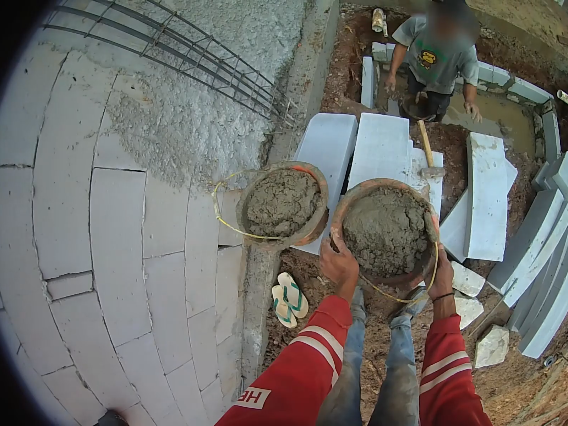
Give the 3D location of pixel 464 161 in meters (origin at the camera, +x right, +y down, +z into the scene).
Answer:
(0.970, -0.291, 0.861)

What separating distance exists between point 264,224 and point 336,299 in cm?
34.8

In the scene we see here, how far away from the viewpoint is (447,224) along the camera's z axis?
0.812 metres

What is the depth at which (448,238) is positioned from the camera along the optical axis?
0.804m

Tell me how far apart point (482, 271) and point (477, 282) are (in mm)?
231

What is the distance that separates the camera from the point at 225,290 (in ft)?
3.756

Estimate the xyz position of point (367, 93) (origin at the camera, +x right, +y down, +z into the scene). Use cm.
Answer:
(67.2, -102.0, 154.6)

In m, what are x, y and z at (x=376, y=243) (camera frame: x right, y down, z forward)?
(0.234, 0.078, 0.518)

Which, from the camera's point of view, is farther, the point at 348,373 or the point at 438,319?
the point at 348,373

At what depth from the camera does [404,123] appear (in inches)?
27.92

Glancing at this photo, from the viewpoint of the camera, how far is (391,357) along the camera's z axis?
2.068ft

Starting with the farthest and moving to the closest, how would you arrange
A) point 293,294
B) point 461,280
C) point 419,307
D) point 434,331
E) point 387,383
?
point 293,294, point 419,307, point 461,280, point 387,383, point 434,331

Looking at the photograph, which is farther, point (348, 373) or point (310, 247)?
point (310, 247)

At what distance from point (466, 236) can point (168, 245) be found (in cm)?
125.2

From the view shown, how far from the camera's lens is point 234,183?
103.0cm

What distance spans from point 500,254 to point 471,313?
32.7cm

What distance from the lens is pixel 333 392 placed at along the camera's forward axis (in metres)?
0.476

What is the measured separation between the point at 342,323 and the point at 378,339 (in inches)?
37.12

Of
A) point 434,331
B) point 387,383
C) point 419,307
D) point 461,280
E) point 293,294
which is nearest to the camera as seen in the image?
point 434,331

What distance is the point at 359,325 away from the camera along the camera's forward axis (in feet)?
2.883

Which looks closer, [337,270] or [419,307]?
[337,270]

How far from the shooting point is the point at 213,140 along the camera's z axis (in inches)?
32.22

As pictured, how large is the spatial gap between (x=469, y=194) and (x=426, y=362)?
0.841 metres
